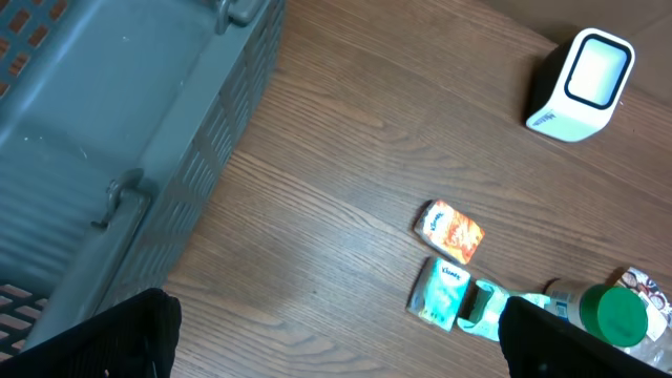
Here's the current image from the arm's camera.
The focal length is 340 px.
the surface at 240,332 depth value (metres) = 0.393
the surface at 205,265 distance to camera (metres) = 0.398
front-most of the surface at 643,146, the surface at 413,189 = surface at 413,189
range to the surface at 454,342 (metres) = 0.430
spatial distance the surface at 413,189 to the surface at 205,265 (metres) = 0.276
